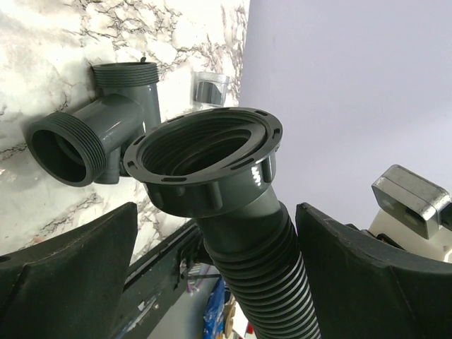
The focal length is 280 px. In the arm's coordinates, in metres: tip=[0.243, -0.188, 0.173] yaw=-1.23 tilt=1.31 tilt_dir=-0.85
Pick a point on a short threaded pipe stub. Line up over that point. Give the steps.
Short threaded pipe stub: at (83, 158)
Spot straight below the gripper: (216, 207)
Offset right in the image ≈ 0.026 m, after correcting for the viewing angle (in raw pixels, the point is left of the landing spot)
Offset up in the image ≈ 0.004 m
Image right, in the arm's axes = (cos(yaw), sin(yaw)) = (cos(-1.23), sin(-1.23)) = (0.334, -0.942)
Image up, in the arm's axes = (-sin(yaw), cos(yaw)) = (0.942, 0.334)
Move = offset right · image right + offset up · image up = 0.026 · (0.334, -0.942) + 0.004 · (0.942, 0.334) = (0.012, -0.023) m
Goal = tip + move = (0.243, -0.188) + (0.012, -0.023) = (0.255, -0.211) m
Distance to move = √(0.012² + (-0.023)²) = 0.026 m
Lined up already (within 0.02 m)? 0.026 ≥ 0.02, so no
